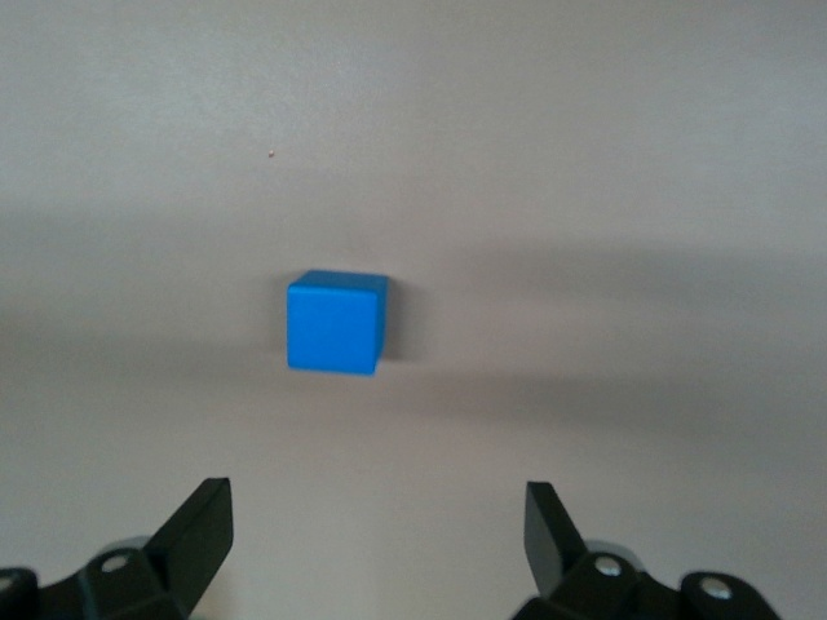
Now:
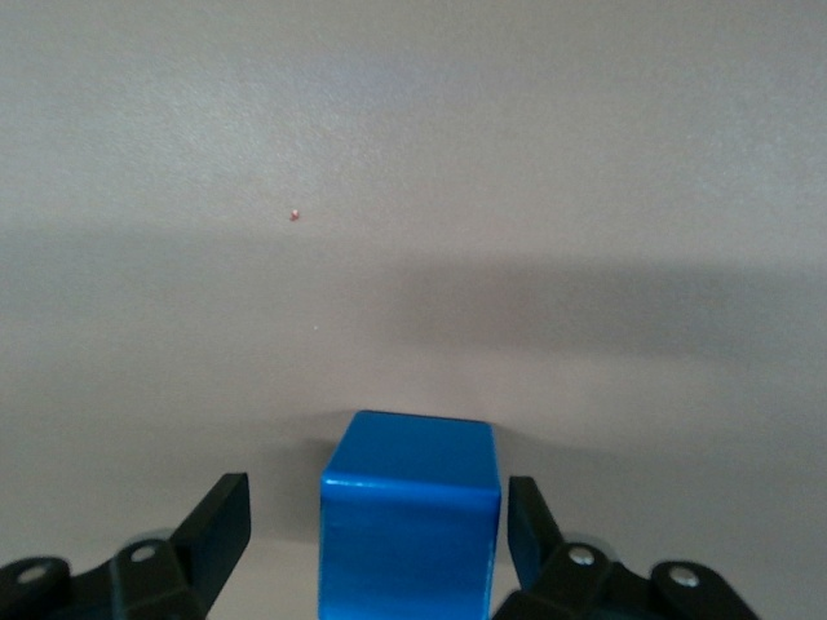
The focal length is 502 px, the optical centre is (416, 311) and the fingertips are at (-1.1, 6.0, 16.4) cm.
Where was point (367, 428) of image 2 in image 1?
[313, 274]
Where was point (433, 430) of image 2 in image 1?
[352, 277]
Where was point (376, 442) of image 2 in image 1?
[318, 279]
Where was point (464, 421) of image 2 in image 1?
[371, 275]
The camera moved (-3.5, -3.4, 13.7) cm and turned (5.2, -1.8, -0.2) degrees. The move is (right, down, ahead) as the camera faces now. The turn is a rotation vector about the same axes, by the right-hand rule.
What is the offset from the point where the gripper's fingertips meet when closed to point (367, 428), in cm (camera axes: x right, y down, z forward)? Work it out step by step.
Match in image 1: (313, 274)
Lens distortion: small
Without the rotation = (313, 274) rotated by (-5.2, 1.8, 0.2) degrees = (330, 319)
Parallax in y = 319 - 428 = -109 px
Pixels from centre = 319 - 311 = 8 px
Depth = (focal length × move down - pixels from centre × move ahead) / parallax = (502 × (-3.4) - 8 × 13.7) / (-109) = (-1706.8 - 109.6) / (-109) = -1816.4 / (-109) = 16.7 cm
Right of the camera = (x - centre x) × depth / focal length = (367 - 416) × 16.7 / 502 = -1.6 cm
Down from the camera = (y - centre y) × depth / focal length = (428 - 311) × 16.7 / 502 = 3.9 cm
Offset = (right, down, depth) - fingertips = (-1.6, 3.9, 16.7) - (-1.1, 6.0, 16.4) = (-0.5, -2.1, 0.3) cm
If I closed now, would that point be between the fingertips? no
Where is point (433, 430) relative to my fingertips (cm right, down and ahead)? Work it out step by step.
Match in image 1: (352, 277)
Lens distortion: small
Without the rotation = (352, 277) rotated by (-5.2, 1.8, 0.2) degrees = (368, 322)
Parallax in y = 322 - 430 = -108 px
Pixels from centre = 322 - 311 = 11 px
Depth = (focal length × move down - pixels from centre × move ahead) / parallax = (502 × (-3.4) - 11 × 13.7) / (-108) = (-1706.8 - 150.7) / (-108) = -1857.5 / (-108) = 17.2 cm
Right of the camera = (x - centre x) × depth / focal length = (433 - 416) × 17.2 / 502 = 0.6 cm
Down from the camera = (y - centre y) × depth / focal length = (430 - 311) × 17.2 / 502 = 4.1 cm
Offset = (right, down, depth) - fingertips = (0.6, 4.1, 17.2) - (-1.1, 6.0, 16.4) = (1.7, -1.9, 0.8) cm
If I closed now, would that point be between the fingertips? maybe
